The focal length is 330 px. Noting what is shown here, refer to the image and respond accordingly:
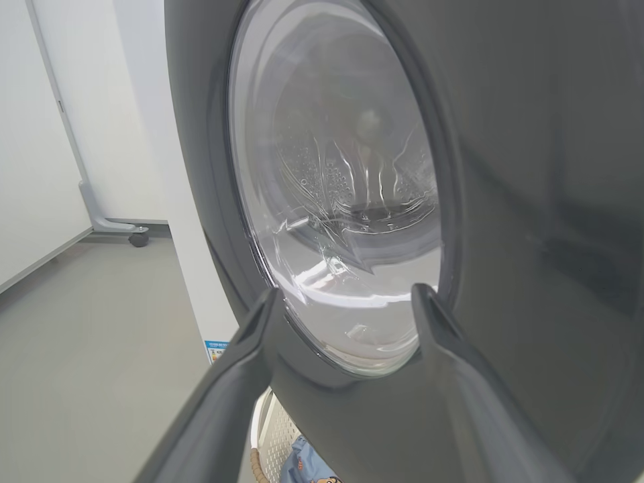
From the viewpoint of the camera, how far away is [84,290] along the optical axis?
95.8 cm

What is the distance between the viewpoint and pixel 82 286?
0.98m

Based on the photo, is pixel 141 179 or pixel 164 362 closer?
pixel 164 362

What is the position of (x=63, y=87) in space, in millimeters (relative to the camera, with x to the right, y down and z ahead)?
(-718, -429, 942)

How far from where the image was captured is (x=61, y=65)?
91.3 cm

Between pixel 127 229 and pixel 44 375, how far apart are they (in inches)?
21.56

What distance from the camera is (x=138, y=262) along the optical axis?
42.83 inches

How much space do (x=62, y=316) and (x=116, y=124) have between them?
548 millimetres

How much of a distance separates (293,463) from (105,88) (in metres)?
1.03

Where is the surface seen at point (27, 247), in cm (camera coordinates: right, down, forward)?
(-80.7, 1.7, 91.4)

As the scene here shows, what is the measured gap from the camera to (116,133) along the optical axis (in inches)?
38.81

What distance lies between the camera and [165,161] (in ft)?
1.43

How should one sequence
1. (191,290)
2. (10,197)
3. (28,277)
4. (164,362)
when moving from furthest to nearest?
1. (28,277)
2. (10,197)
3. (164,362)
4. (191,290)

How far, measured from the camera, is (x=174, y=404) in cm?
63.1

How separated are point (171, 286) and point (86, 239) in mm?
442

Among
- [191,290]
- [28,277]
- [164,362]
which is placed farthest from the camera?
[28,277]

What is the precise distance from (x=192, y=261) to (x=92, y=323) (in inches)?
20.72

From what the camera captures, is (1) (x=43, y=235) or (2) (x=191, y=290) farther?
(1) (x=43, y=235)

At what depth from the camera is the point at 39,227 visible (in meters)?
0.94

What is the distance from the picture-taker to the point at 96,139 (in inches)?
39.45

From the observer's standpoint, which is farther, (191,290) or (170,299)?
(170,299)

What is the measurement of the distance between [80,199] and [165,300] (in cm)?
46.9

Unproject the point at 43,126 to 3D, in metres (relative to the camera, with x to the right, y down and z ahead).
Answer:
(-0.765, -0.317, 0.927)
